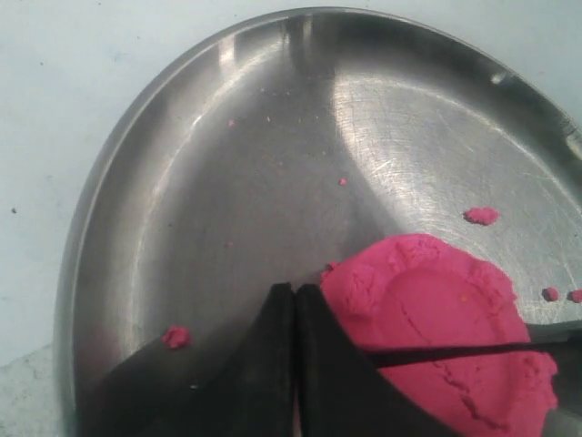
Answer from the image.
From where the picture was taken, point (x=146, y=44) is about 0.169m away.
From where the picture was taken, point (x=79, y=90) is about 0.152m away.
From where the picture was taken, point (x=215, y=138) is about 0.155m away.
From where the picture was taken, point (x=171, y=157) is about 0.144m away.
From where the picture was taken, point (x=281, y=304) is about 0.102m away.
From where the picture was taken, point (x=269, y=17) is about 0.183m away.
